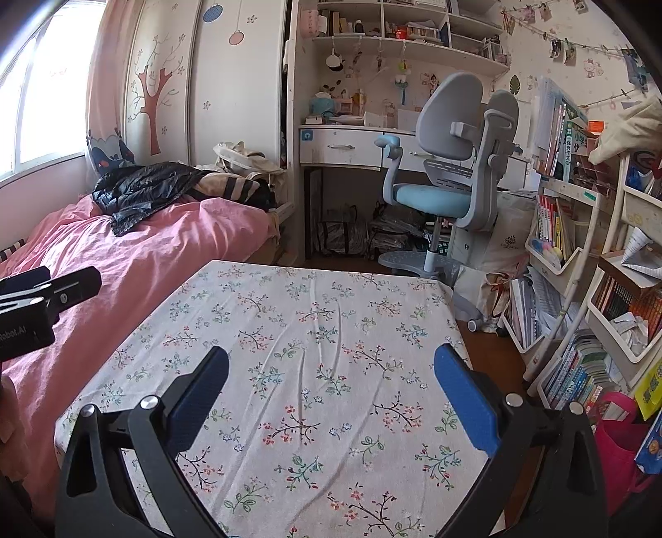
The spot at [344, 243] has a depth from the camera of 1.542 m.
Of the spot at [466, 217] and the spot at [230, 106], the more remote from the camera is the spot at [230, 106].
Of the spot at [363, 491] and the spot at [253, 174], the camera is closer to the spot at [363, 491].
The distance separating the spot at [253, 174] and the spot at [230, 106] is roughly 0.483 m.
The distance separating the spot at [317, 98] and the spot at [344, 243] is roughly 0.898 m.
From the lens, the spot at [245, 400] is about 0.244 m away.
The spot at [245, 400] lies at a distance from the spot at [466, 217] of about 0.725 m.
